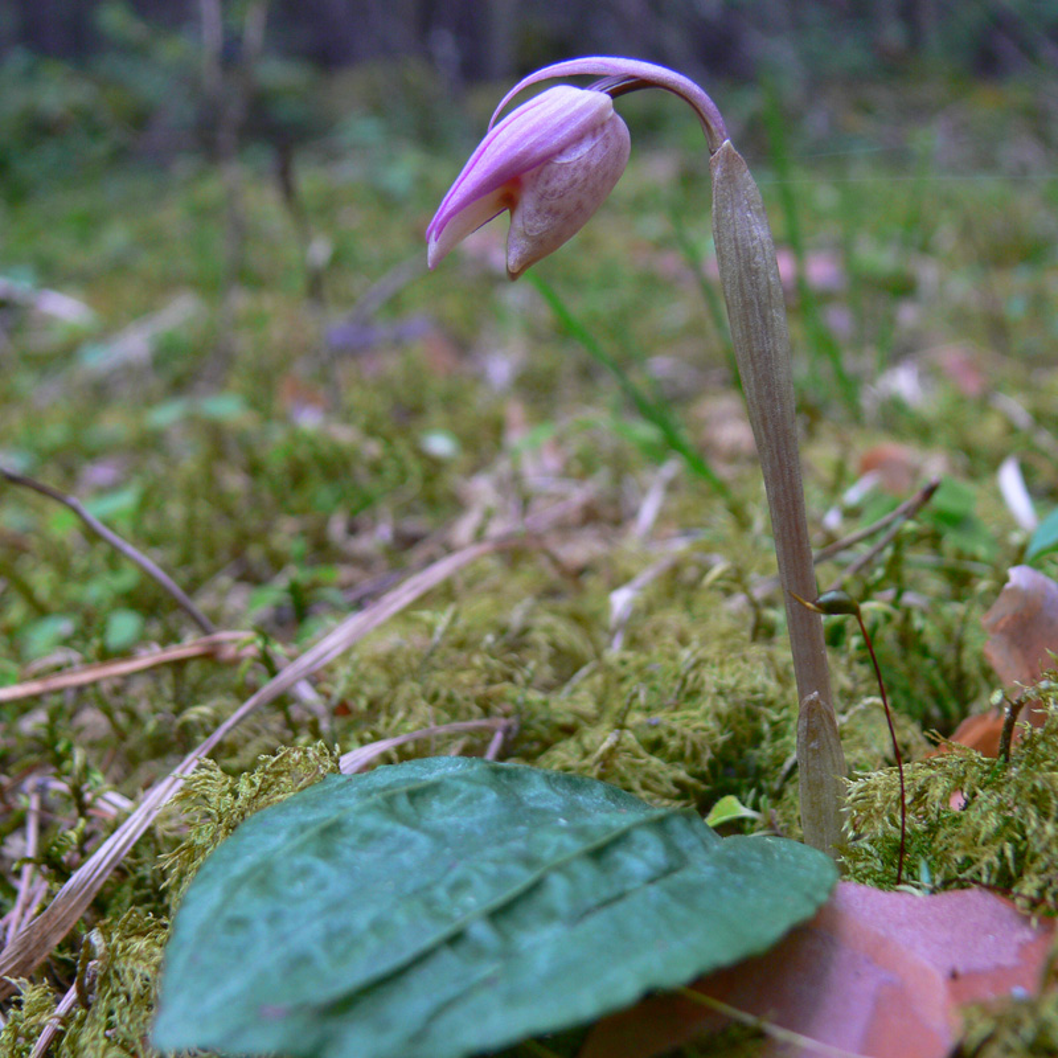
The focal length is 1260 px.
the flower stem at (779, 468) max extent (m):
0.07
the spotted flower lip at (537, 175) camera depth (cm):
13
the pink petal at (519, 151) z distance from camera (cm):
12
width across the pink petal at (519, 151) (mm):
6
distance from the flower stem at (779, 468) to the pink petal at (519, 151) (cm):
4
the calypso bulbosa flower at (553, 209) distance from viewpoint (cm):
13
